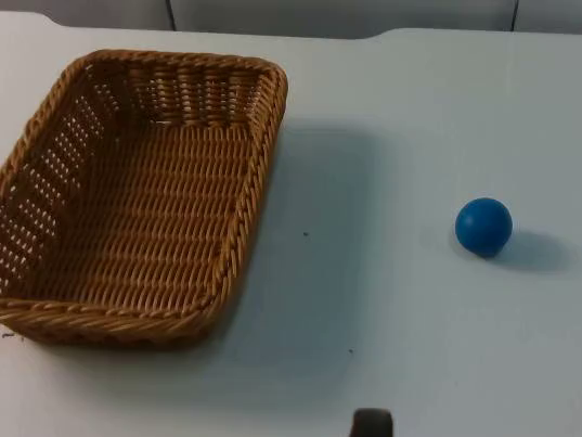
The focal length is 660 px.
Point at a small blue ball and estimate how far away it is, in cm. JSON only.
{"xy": [485, 227], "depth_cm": 49.4}
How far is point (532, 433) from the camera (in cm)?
42.2
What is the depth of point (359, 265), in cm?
52.1
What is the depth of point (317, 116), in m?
0.649
